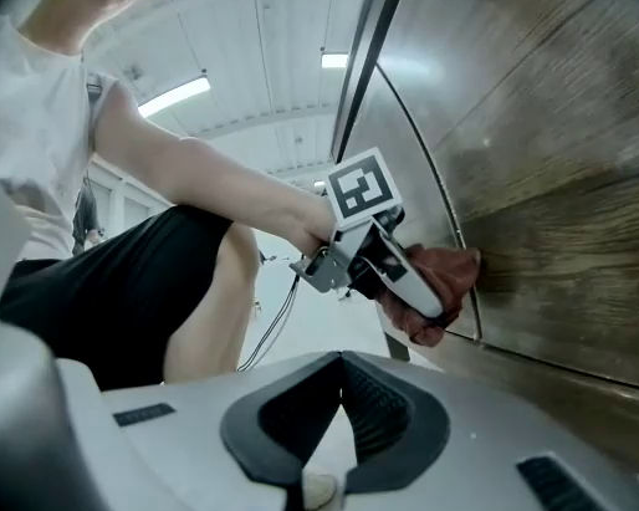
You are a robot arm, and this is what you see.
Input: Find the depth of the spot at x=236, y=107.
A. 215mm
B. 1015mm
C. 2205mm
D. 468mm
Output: C
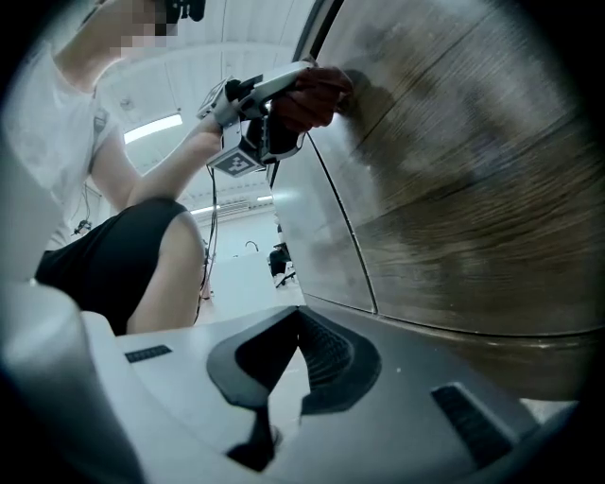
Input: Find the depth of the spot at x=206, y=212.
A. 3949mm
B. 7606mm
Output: A
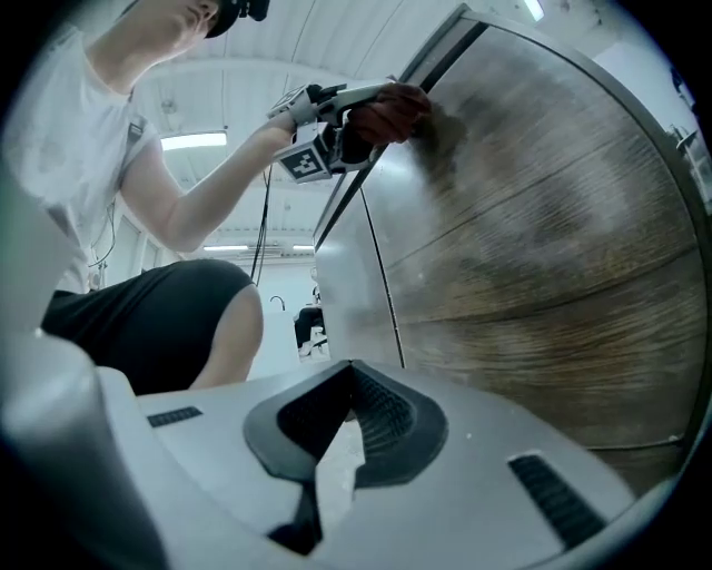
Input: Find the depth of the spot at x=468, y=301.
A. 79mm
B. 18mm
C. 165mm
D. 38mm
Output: C
